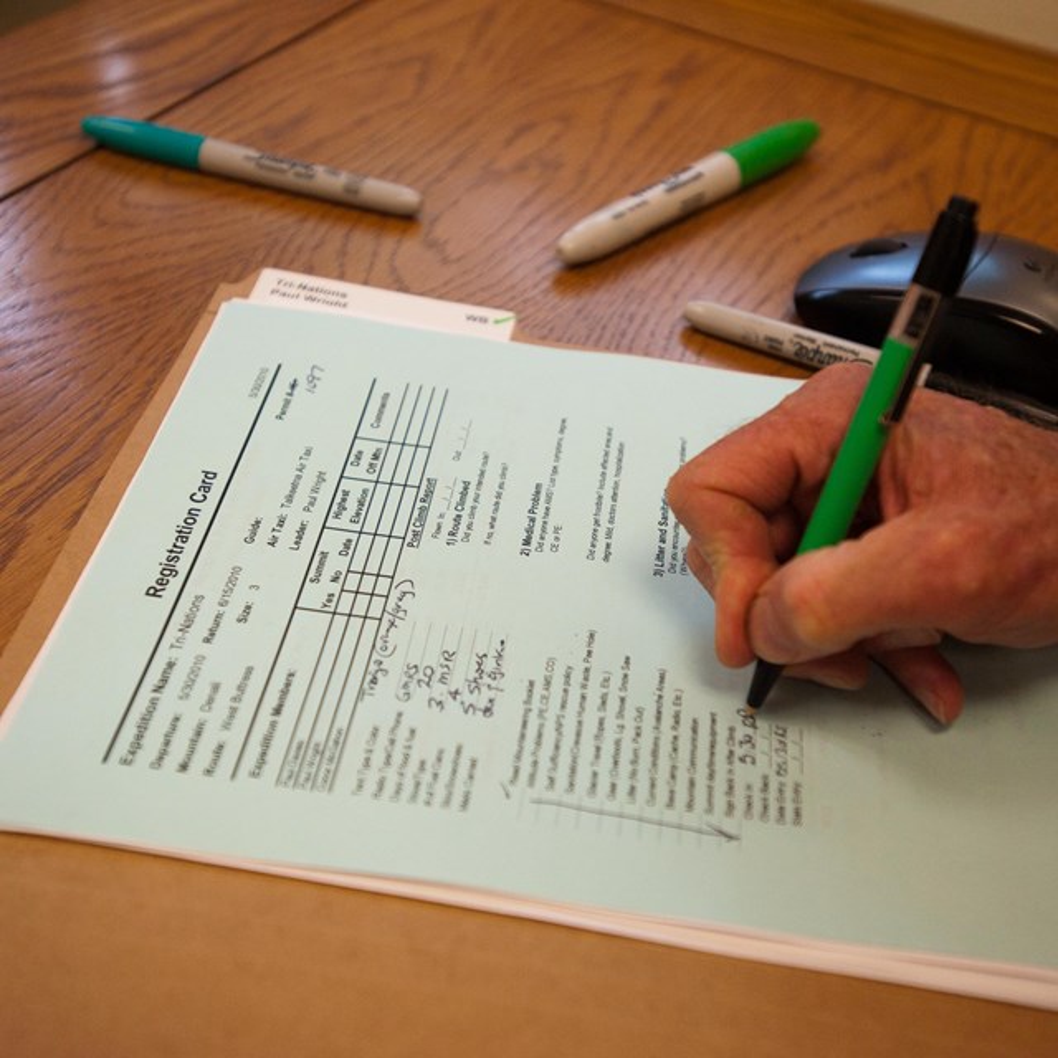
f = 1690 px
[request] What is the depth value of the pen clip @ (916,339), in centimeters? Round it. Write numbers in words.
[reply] Forty-two centimetres
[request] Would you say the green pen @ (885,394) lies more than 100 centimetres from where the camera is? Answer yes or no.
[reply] No
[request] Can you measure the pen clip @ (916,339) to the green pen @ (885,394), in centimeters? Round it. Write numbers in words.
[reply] Two centimetres
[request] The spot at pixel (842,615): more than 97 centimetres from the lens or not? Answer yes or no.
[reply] No
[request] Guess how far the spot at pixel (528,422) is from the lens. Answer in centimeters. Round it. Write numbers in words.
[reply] Fifty-four centimetres
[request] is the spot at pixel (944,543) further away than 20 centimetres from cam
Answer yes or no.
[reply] Yes
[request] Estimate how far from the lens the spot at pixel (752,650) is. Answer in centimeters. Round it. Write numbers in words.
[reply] Forty-five centimetres
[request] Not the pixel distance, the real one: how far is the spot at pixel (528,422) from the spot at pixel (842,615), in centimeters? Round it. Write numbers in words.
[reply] Sixteen centimetres
